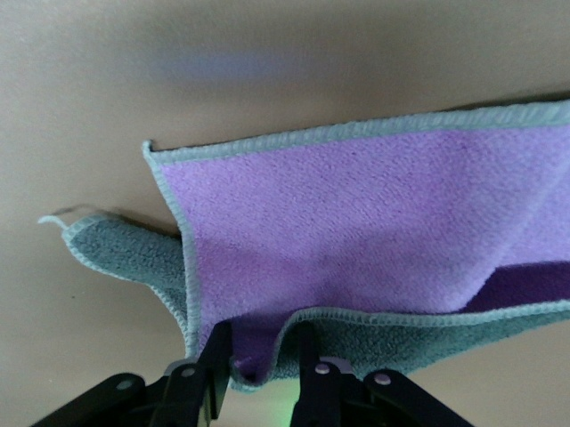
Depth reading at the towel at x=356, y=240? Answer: The z-distance from the camera to the towel at x=356, y=240 is 130 mm.
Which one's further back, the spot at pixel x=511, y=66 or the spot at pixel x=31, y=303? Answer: Comparing how far the spot at pixel x=511, y=66 and the spot at pixel x=31, y=303 are from the camera, the farther is the spot at pixel x=31, y=303.
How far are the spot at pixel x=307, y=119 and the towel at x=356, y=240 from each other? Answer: The distance separating the spot at pixel x=307, y=119 and the towel at x=356, y=240 is roughly 48 mm.
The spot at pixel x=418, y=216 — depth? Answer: In camera coordinates, the spot at pixel x=418, y=216 has a depth of 122 mm.
